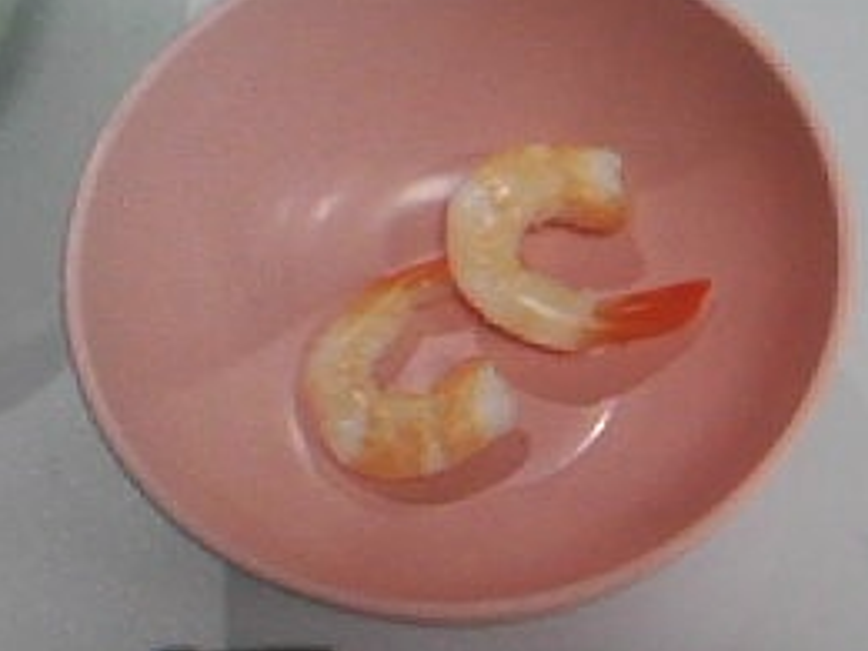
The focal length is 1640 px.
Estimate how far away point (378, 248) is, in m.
0.327
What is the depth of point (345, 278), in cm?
32.6
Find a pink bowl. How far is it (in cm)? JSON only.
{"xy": [278, 165], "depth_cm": 31.6}
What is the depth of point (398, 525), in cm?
31.1
